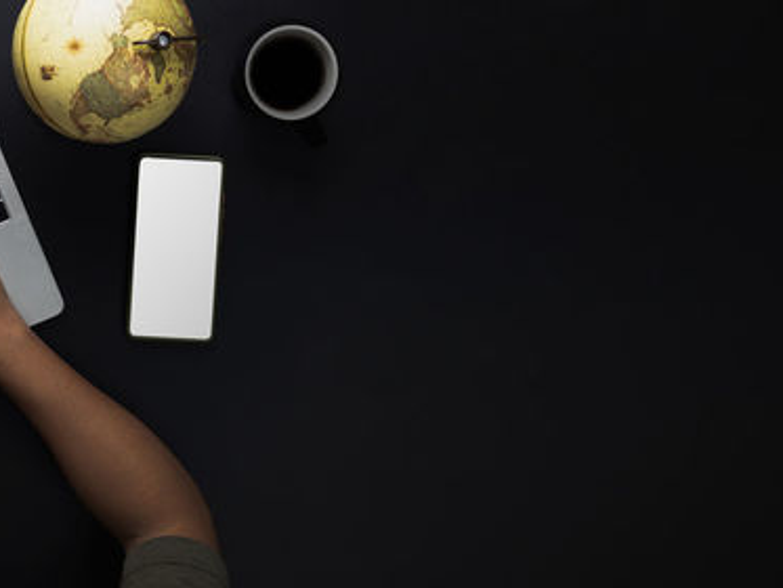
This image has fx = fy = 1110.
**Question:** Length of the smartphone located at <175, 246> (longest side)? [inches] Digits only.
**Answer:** 6.1

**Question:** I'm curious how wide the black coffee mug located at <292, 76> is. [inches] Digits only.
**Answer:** 3.1

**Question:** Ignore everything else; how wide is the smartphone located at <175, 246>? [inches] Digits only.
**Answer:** 2.8

